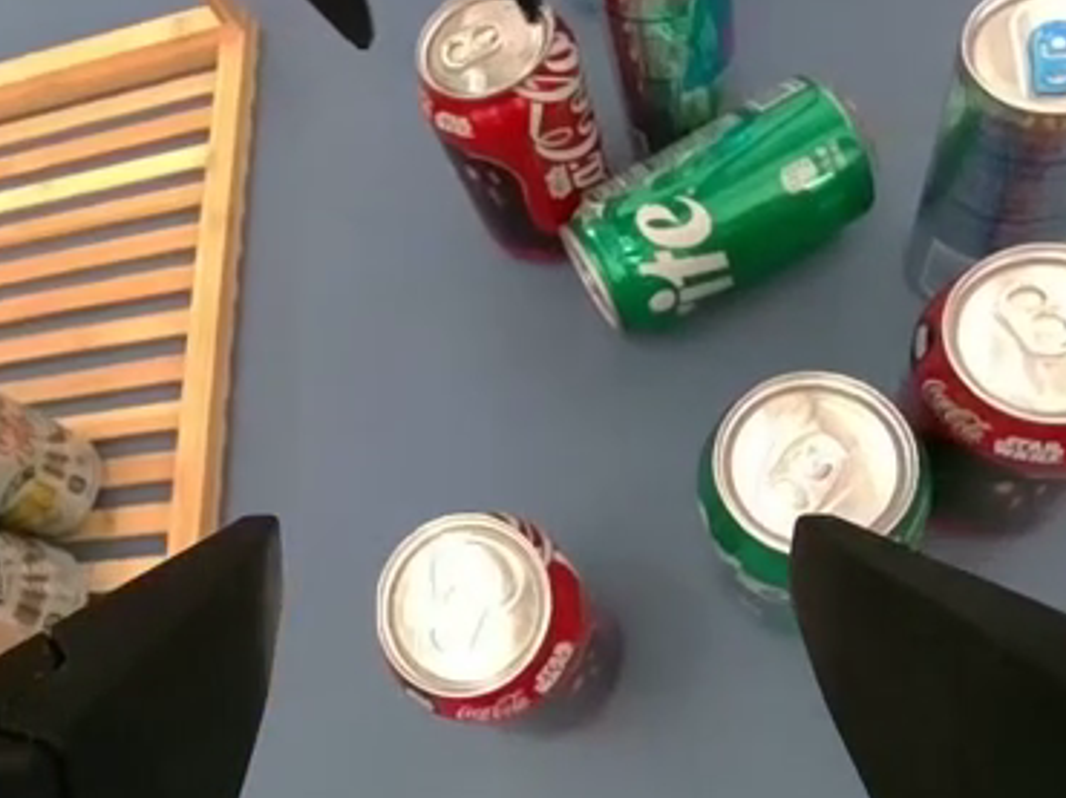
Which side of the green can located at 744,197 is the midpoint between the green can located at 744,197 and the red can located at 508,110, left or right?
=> left
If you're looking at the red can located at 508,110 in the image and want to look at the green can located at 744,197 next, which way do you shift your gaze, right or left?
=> right
